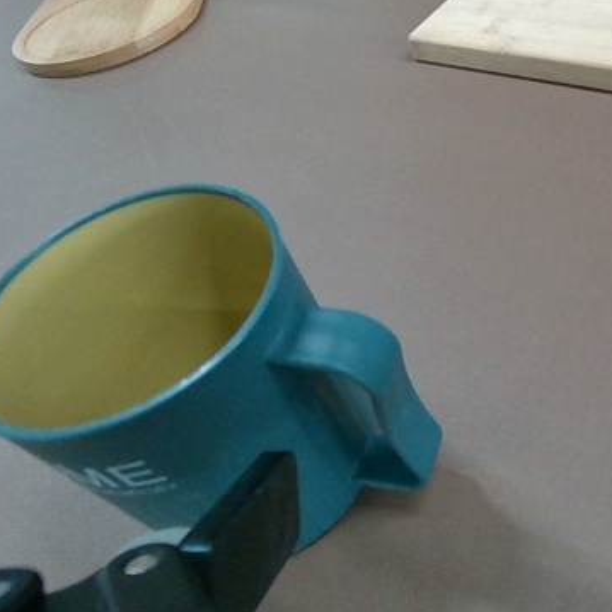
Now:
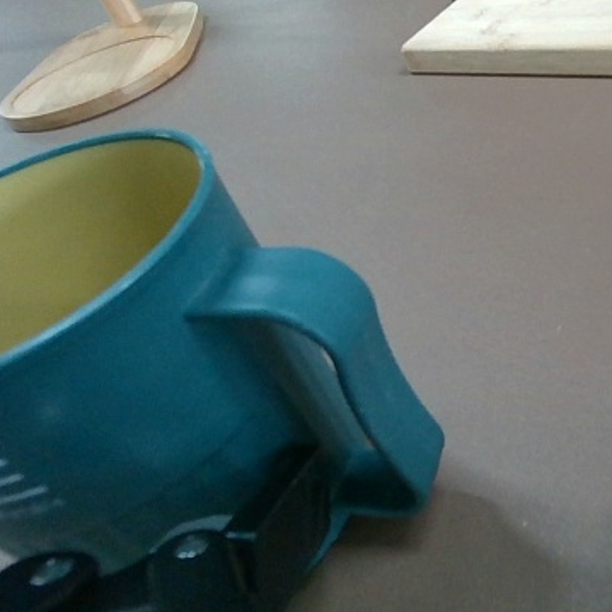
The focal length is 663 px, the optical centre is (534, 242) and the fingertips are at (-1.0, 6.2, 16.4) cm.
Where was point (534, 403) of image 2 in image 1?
[512, 402]
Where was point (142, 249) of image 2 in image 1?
[220, 288]
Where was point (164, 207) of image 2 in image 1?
[233, 250]
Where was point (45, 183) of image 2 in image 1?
[131, 222]
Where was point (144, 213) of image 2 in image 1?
[214, 249]
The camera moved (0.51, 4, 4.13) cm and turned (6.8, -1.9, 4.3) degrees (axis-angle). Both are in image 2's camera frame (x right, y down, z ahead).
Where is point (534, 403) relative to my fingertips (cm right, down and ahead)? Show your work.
Same point in image 1: (512, 402)
Lens distortion: small
With the camera's turn undone = (512, 402) rotated by (-6.8, 1.9, -4.3) degrees = (549, 488)
Parallax in y = 488 − 403 = 85 px
Pixels from centre = 488 − 242 = 246 px
Depth = (focal length × move down − pixels from centre × move ahead) / parallax = (663 × 4 − 246 × 4.13) / 85 = (2652 − 1015.98) / 85 = 1636.02 / 85 = 19.2 cm
Right of the camera = (x − centre x) × depth / focal length = (534 − 534) × 19.2 / 663 = 0.0 cm
Down from the camera = (y − centre y) × depth / focal length = (403 − 242) × 19.2 / 663 = 4.7 cm
From the fingertips = (right, down, depth) − fingertips = (0.0, 4.7, 19.2) − (-1.0, 6.2, 16.4) = (1.0, -1.5, 2.8) cm
Would closing now pinch that exact spot? no
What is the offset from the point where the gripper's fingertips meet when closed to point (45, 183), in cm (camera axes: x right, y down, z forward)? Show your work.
Same point in image 1: (131, 222)
Lens distortion: small
With the camera's turn undone = (131, 222) rotated by (-6.8, 1.9, -4.3) degrees = (161, 330)
Parallax in y = 330 − 183 = 147 px
Pixels from centre = 330 − 242 = 88 px
Depth = (focal length × move down − pixels from centre × move ahead) / parallax = (663 × 4 − 88 × 4.13) / 147 = (2652 − 363.44) / 147 = 2288.56 / 147 = 15.6 cm
Right of the camera = (x − centre x) × depth / focal length = (45 − 534) × 15.6 / 663 = -11.5 cm
Down from the camera = (y − centre y) × depth / focal length = (183 − 242) × 15.6 / 663 = -1.4 cm
From the fingertips = (right, down, depth) − fingertips = (-11.5, -1.4, 15.6) − (-1.0, 6.2, 16.4) = (-10.5, -7.6, -0.8) cm
Would closing now pinch that exact spot? no
